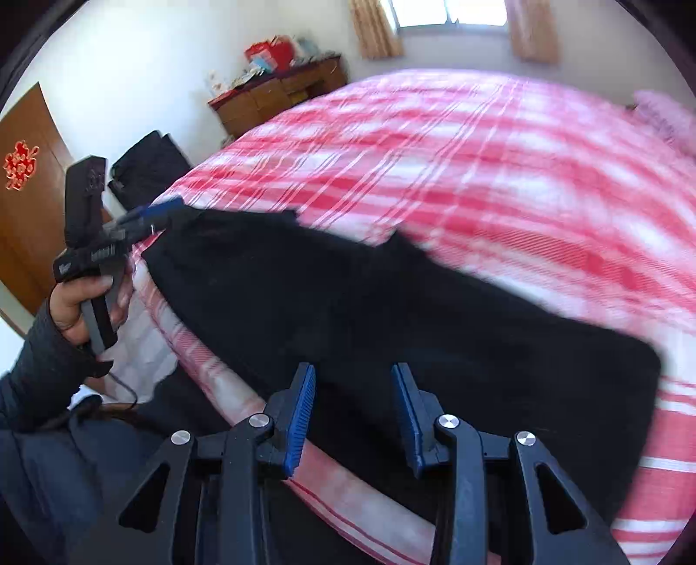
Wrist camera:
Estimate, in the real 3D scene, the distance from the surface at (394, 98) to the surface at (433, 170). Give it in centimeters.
Straight line: 51.0 centimeters.

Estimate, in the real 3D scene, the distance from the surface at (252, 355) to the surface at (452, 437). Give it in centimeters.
Straight line: 17.7 centimeters.

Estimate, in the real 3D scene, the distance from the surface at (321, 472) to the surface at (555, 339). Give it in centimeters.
Straight line: 17.4 centimeters.

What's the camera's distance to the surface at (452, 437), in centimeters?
Roughly 6.8 centimeters.

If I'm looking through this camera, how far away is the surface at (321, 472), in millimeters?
About 145 millimeters.

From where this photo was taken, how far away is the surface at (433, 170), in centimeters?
Around 29.9 centimeters.

